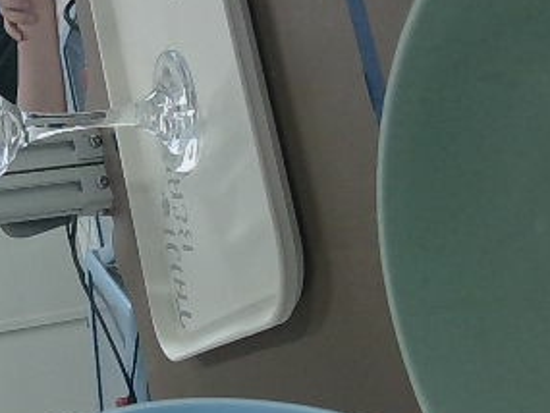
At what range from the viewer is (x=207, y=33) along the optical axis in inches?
17.56

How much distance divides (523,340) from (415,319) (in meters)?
0.024

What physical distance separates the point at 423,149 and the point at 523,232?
0.100 feet

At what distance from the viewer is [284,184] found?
1.243 feet

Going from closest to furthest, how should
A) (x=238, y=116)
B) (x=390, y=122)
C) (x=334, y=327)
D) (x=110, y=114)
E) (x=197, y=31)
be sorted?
1. (x=390, y=122)
2. (x=334, y=327)
3. (x=238, y=116)
4. (x=197, y=31)
5. (x=110, y=114)

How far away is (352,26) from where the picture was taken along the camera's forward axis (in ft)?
1.059

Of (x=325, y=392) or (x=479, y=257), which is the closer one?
(x=479, y=257)

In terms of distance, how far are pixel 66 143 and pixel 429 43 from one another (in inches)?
19.68

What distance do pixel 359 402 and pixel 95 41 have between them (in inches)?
16.34

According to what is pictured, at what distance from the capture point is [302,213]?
1.239 feet

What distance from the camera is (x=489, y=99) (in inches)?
7.87

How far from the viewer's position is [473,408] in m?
0.201

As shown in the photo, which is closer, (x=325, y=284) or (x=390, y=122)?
(x=390, y=122)

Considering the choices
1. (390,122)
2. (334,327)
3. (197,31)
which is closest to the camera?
(390,122)

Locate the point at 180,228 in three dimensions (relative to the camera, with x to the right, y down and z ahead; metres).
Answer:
(-0.056, 0.013, 0.526)

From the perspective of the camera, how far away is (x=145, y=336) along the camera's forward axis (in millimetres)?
644

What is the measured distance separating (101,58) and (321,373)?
0.307m

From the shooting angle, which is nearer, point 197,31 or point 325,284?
point 325,284

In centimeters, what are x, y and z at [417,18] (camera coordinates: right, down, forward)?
(2.8, -3.8, 18.6)

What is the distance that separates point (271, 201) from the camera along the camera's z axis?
0.373 meters

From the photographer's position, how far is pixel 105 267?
1089 mm

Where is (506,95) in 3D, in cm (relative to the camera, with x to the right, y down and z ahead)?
(4.9, -2.4, 20.0)
